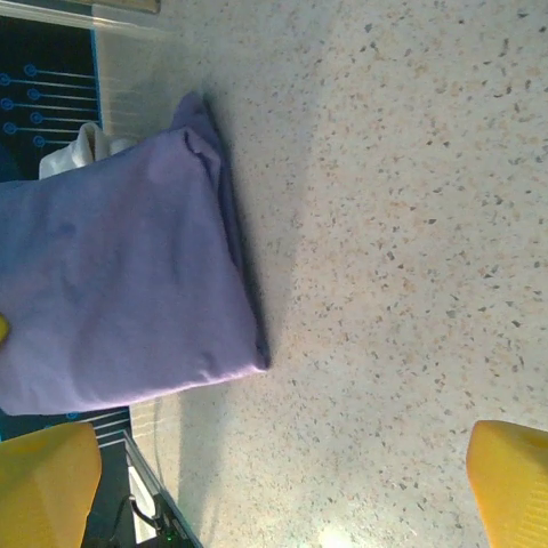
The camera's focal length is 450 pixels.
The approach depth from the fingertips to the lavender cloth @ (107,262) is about 23cm.
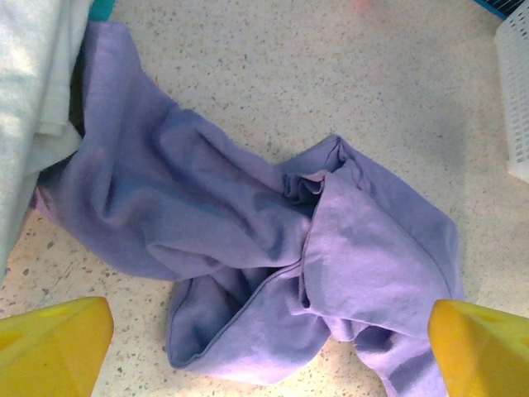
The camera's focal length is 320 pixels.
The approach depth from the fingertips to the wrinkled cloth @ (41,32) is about 10cm.
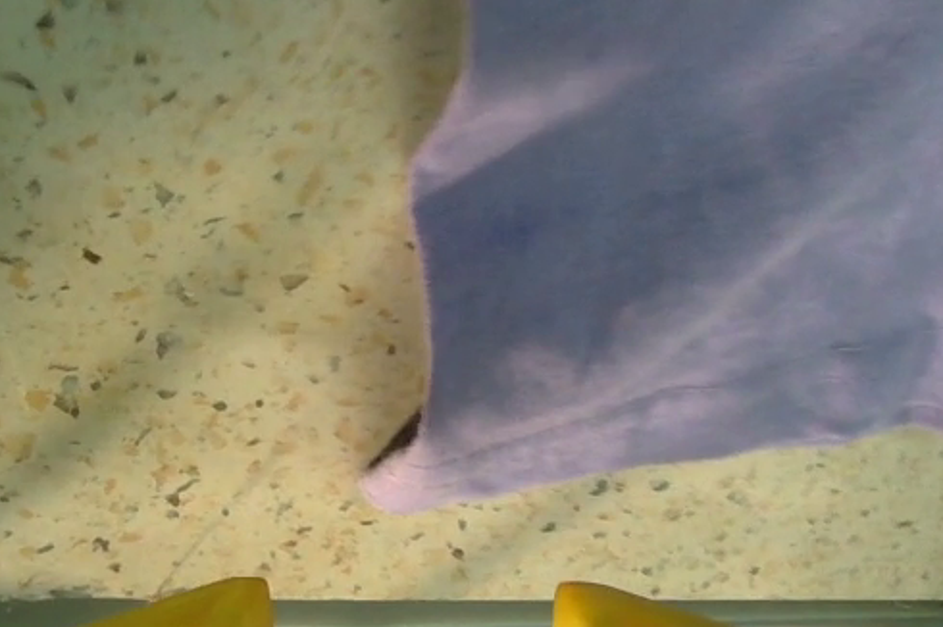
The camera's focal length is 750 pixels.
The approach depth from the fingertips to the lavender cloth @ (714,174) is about 5cm.
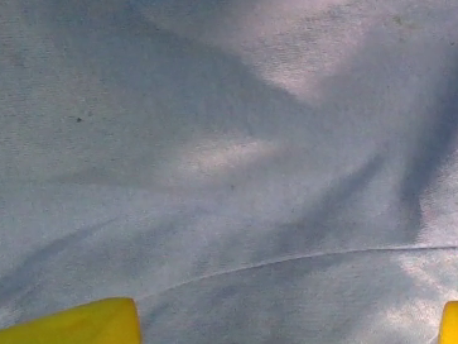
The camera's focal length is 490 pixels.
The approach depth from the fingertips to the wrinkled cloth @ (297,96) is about 6cm.
